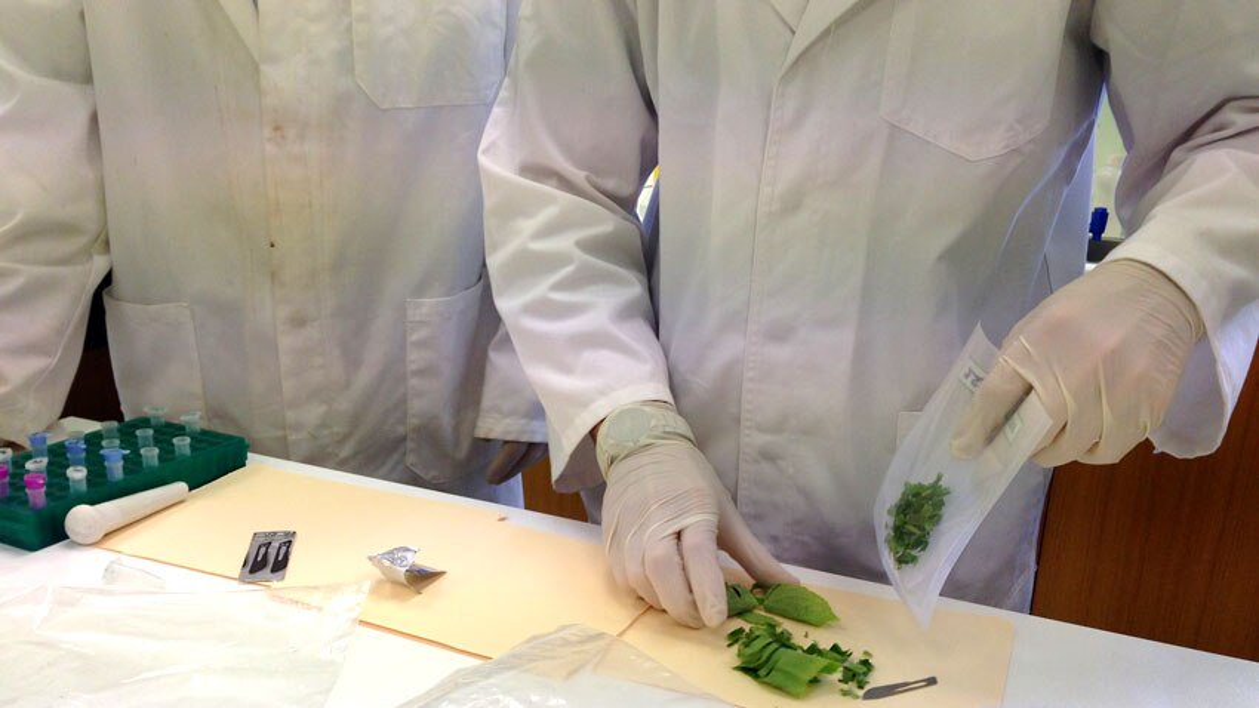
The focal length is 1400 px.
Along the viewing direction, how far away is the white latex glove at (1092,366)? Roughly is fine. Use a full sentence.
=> The white latex glove at (1092,366) has a depth from the camera of 72 centimeters.
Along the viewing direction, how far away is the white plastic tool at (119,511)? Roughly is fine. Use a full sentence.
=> The white plastic tool at (119,511) has a depth from the camera of 85 centimeters.
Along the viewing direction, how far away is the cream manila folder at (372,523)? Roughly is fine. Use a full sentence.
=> The cream manila folder at (372,523) has a depth from the camera of 88 centimeters.
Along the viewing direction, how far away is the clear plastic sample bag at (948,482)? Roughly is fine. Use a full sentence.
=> The clear plastic sample bag at (948,482) has a depth from the camera of 73 centimeters.
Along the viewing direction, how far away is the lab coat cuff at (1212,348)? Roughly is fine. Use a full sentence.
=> The lab coat cuff at (1212,348) has a depth from the camera of 75 centimeters.
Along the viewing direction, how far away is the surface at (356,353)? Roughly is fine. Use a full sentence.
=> The surface at (356,353) has a depth from the camera of 108 centimeters.
